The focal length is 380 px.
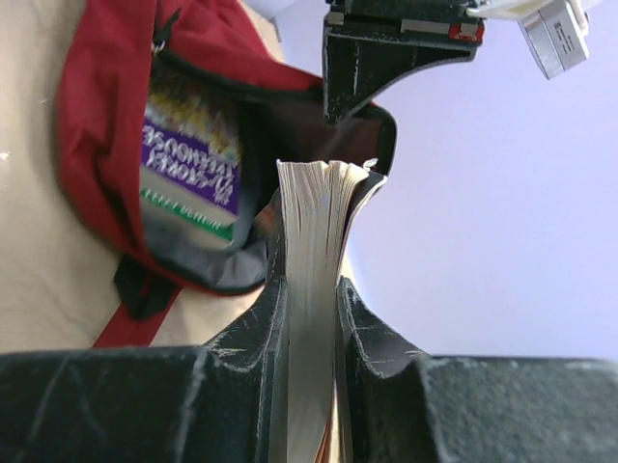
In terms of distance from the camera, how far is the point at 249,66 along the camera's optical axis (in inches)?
12.15

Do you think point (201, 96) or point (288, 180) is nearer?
point (288, 180)

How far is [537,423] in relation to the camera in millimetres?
30

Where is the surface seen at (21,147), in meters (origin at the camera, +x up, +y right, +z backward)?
(0.070, -0.228, -0.290)

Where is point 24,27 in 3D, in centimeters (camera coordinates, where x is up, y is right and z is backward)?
(17.9, -24.8, -32.0)

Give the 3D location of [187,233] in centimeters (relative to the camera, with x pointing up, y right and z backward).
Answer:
(0.4, -12.6, -37.0)

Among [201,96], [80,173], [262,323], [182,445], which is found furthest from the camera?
[201,96]

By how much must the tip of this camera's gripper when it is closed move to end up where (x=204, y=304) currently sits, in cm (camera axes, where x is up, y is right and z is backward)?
(-5.5, -12.2, -26.6)

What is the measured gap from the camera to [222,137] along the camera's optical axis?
0.40 meters

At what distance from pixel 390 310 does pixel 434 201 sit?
25.4 centimetres

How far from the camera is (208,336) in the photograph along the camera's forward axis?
406 millimetres

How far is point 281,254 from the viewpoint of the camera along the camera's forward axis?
13.5cm

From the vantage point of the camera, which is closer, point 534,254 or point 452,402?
point 452,402

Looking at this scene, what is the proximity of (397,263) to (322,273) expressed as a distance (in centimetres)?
71.1

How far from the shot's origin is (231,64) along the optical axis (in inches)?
12.27

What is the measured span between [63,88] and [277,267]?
29.0 cm

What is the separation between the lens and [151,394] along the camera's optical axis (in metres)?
0.03

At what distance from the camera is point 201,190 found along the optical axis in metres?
0.38

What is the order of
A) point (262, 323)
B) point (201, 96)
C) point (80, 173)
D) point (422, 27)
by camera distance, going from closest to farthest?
point (262, 323) < point (422, 27) < point (80, 173) < point (201, 96)

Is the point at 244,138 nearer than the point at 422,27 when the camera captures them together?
No

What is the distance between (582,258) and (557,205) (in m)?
0.11

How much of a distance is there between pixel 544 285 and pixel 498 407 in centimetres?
81.2

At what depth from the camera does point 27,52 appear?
1.033 ft

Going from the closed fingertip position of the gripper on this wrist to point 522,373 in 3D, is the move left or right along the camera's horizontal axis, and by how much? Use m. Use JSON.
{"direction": "right", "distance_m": 0.019}

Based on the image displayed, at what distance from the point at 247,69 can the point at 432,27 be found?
150 mm

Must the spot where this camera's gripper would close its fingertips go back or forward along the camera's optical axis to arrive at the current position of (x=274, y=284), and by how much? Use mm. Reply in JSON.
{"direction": "back", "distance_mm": 23}

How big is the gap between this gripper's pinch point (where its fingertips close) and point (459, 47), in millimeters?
185
